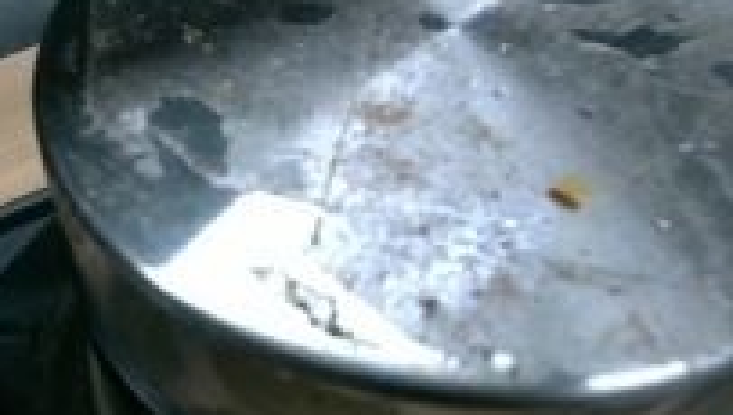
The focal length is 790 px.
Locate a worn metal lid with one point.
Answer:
(467, 120)

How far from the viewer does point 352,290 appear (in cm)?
4.9

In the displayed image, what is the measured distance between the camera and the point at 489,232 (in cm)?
5.3

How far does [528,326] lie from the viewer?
0.049 meters

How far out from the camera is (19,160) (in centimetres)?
30.6

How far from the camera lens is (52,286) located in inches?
3.19

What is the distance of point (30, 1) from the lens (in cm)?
153.5

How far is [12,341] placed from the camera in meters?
0.071
